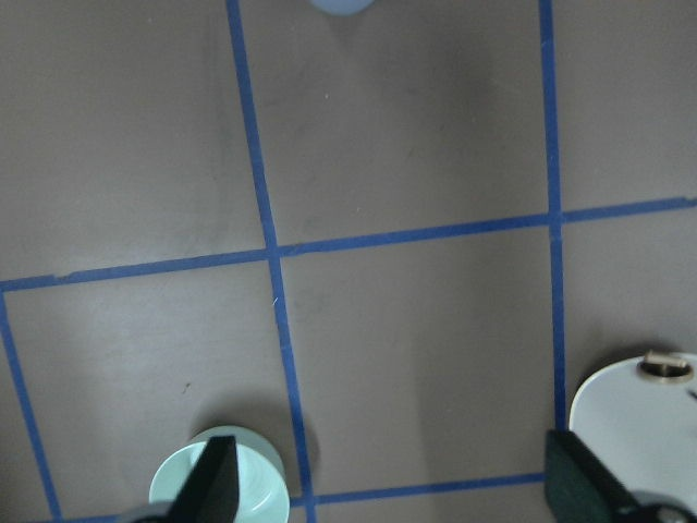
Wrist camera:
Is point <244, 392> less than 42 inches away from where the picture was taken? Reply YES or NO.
YES
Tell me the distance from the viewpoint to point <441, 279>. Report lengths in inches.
17
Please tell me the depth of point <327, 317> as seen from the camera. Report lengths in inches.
17
